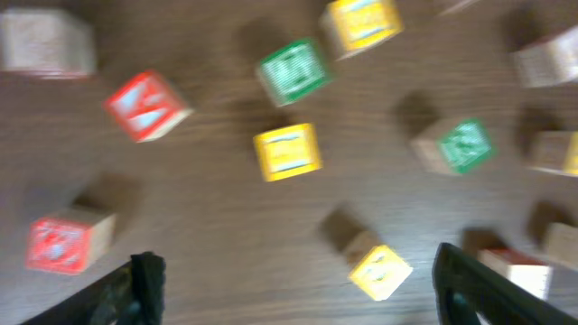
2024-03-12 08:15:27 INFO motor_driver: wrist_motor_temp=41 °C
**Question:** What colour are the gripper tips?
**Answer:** The gripper tips are black.

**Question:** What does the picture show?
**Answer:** Small blocks with coloured faces are scattered on a dark wooden surface, with black gripper tips at the bottom edge.

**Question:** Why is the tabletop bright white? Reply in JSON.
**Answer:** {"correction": "The tabletop is not bright white; it is a dark greyish brown."}

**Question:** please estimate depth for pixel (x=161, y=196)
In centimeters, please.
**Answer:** 20.9

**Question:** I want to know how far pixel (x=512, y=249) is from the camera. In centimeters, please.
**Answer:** 24.2

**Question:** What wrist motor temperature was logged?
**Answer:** The logged wrist motor temperature was 41 °C.

